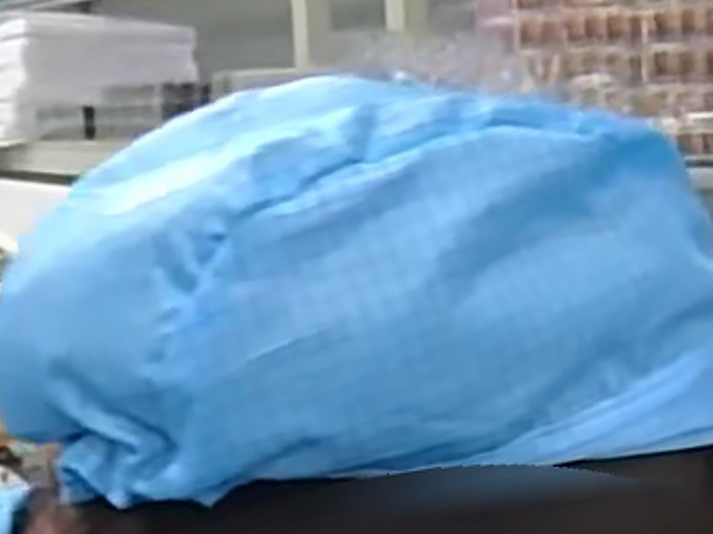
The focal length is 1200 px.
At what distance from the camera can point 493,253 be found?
0.283 meters

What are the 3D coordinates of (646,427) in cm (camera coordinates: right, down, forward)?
(7.6, 4.2, 30.4)

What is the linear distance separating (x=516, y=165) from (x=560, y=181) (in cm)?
1.4

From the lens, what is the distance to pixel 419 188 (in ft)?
0.920

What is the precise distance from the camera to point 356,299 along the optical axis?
0.273 m

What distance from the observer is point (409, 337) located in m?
0.275

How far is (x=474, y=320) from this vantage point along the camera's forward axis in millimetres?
280

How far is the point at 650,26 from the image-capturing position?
0.848 metres

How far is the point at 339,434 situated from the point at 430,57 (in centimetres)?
88.1

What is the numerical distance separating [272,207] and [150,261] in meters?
0.029

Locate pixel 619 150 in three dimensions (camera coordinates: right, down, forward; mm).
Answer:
(68, -30, 303)

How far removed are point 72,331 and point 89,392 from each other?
14 mm

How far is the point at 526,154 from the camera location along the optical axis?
11.36 inches

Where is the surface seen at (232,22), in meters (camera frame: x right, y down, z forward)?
(-0.218, -0.451, 2.284)

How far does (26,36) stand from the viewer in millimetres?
2155

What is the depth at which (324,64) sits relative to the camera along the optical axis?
1.184m
